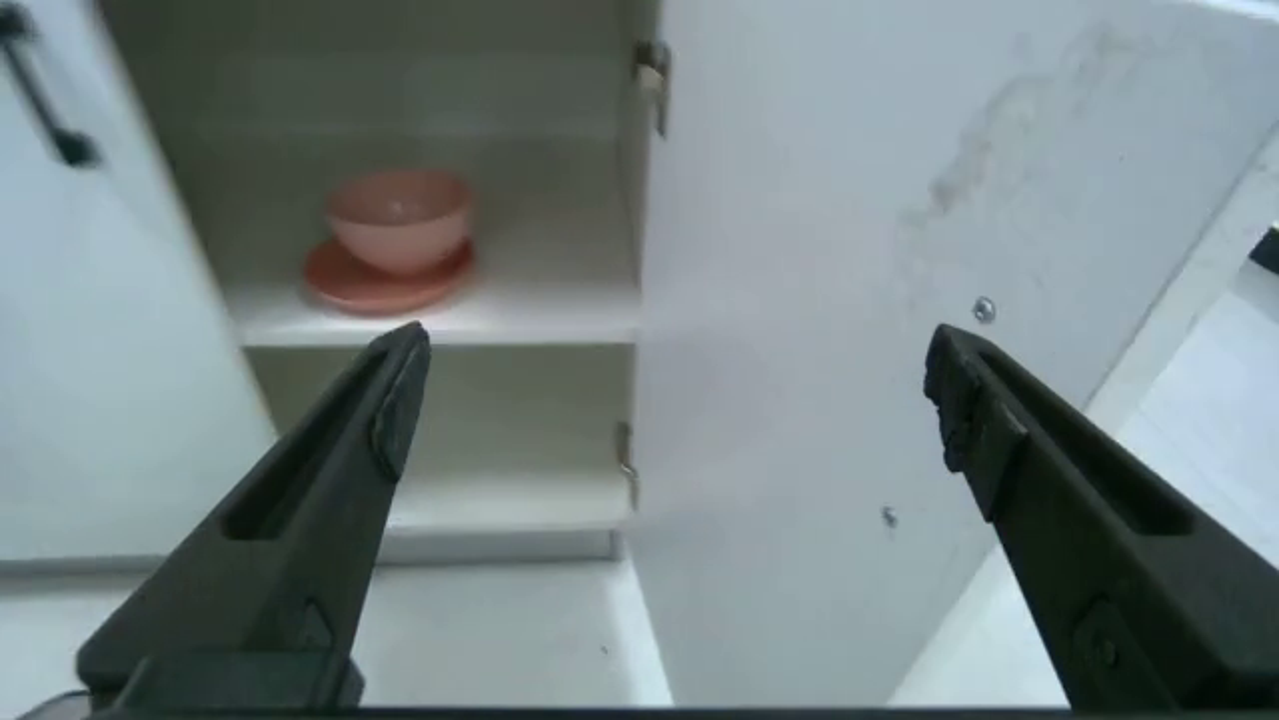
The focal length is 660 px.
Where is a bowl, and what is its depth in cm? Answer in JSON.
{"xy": [384, 201], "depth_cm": 66.0}
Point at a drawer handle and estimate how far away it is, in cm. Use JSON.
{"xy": [72, 143], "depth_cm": 43.1}
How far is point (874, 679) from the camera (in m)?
0.289
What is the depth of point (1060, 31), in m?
0.165
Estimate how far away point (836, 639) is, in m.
0.316
